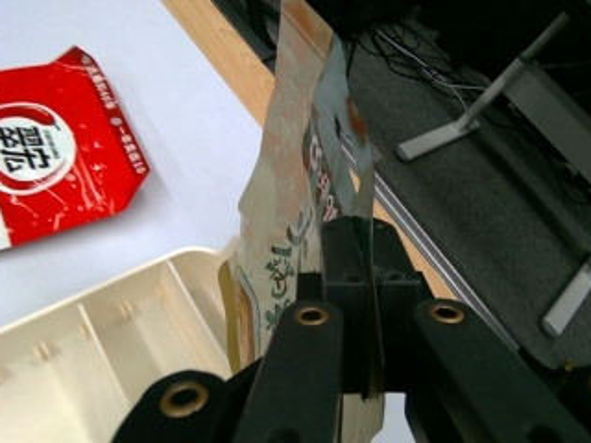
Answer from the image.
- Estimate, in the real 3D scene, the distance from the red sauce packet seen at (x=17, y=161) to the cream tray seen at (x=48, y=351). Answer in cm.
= 14.1
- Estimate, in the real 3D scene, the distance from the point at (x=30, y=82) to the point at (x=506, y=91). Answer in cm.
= 151.5
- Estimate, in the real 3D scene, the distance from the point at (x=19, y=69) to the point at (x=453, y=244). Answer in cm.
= 129.6
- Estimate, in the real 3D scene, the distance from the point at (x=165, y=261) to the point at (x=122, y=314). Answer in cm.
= 5.3
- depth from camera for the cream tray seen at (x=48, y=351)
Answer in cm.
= 25.0
